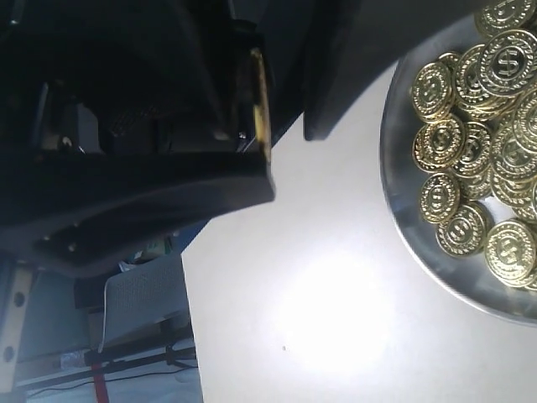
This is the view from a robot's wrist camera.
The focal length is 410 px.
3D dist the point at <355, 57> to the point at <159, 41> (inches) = 1.4
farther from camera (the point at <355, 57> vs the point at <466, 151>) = point at <466, 151>
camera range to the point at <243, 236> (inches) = 22.9
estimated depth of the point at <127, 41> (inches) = 2.8
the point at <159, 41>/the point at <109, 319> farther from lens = point at <109, 319>
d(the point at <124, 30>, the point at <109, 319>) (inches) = 52.7
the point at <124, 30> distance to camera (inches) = 2.7
